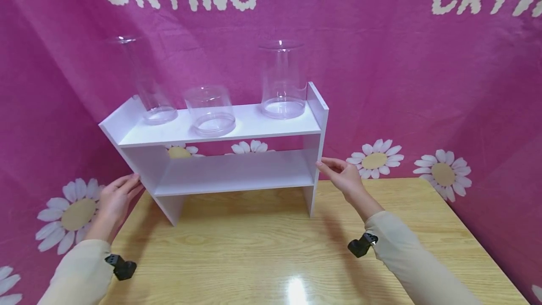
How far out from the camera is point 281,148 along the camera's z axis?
2.144 feet

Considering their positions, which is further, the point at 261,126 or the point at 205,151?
the point at 205,151

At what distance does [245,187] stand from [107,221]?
0.287m

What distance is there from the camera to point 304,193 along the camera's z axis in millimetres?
709

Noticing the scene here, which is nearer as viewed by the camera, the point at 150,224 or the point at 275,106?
the point at 275,106

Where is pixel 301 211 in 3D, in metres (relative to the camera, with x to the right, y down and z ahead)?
(0.103, 0.200, 0.654)

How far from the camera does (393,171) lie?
713mm

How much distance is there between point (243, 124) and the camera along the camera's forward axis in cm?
44.6

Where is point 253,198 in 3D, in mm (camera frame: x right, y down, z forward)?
(-48, 169, 706)

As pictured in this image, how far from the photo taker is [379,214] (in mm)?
366

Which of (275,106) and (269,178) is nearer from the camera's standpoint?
(275,106)

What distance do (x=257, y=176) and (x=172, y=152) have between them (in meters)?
0.284

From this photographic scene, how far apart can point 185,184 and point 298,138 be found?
13.87 inches

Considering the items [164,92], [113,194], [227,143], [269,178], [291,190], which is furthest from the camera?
[291,190]

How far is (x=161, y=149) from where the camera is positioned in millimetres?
661

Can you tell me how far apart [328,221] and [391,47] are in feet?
1.693

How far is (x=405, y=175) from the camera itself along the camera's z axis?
72.2 centimetres

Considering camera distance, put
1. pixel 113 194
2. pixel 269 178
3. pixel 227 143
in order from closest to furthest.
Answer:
pixel 113 194
pixel 269 178
pixel 227 143

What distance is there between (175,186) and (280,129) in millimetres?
326

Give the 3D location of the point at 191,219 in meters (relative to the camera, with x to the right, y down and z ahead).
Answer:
(-0.235, 0.227, 0.652)

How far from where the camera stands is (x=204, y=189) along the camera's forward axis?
0.540m

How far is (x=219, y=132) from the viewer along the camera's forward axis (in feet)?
1.402

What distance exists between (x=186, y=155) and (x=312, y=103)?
40.6 centimetres
